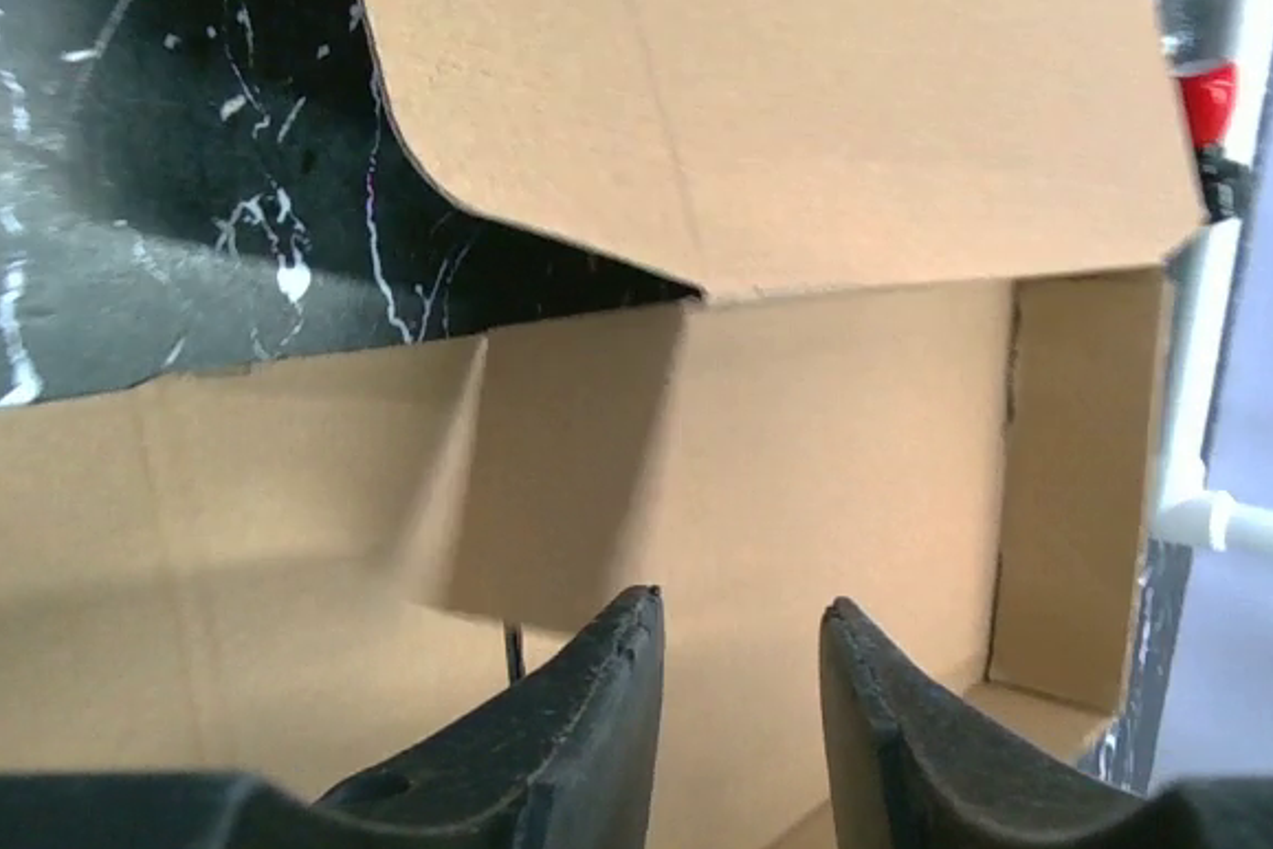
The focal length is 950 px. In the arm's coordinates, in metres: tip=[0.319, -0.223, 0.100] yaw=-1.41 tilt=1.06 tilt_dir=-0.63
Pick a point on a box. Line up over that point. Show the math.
Box: pixel (196, 568)
Spot straight below the gripper: (440, 533)
Gap right in the image ≈ -0.047 m
Gap up in the image ≈ 0.004 m
Image right, in the arm's axes = (cos(yaw), sin(yaw)) = (cos(-1.41), sin(-1.41)) = (0.160, -0.987)
Image up, in the arm's axes = (-sin(yaw), cos(yaw)) = (0.987, 0.160)
Move = gap right · image right + gap up · image up = -0.047 · (0.160, -0.987) + 0.004 · (0.987, 0.160) = (-0.004, 0.047) m
Target = tip + move = (0.319, -0.223) + (-0.004, 0.047) = (0.315, -0.176) m
Length of the move = √((-0.004)² + 0.047²) = 0.047 m
Lined up before moving (within 0.02 m)? 0.047 ≥ 0.02, so no
